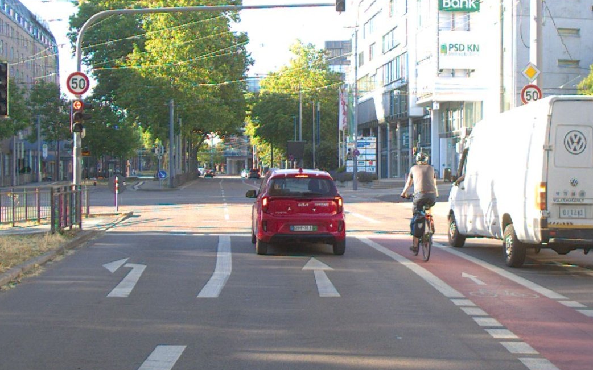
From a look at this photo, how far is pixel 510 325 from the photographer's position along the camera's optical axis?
916cm

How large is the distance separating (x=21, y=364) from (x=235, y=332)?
2.11 meters

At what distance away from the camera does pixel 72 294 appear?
11148 millimetres

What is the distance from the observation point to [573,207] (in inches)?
534

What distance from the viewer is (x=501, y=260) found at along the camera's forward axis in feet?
52.3

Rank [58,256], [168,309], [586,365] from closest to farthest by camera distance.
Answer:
[586,365], [168,309], [58,256]

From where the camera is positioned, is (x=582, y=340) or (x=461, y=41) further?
(x=461, y=41)

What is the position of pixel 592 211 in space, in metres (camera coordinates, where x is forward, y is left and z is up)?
(13.60, -4.44, -0.38)

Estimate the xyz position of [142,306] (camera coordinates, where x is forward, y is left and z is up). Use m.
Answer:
(10.25, 1.69, -1.27)

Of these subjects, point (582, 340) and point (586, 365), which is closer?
point (586, 365)

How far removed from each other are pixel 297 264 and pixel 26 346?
7.26m

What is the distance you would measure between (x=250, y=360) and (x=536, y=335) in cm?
284

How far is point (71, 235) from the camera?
62.9ft

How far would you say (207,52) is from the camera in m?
75.8

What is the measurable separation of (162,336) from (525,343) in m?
3.29

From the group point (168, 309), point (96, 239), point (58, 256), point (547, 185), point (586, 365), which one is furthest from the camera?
point (96, 239)

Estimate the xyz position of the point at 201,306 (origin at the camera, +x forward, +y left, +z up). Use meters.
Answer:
(10.26, 1.05, -1.27)

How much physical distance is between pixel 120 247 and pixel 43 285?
19.1 ft

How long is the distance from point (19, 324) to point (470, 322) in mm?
4439

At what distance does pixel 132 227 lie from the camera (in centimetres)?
2397

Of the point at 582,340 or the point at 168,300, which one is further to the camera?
the point at 168,300

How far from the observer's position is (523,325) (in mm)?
9128

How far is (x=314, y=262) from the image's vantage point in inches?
595
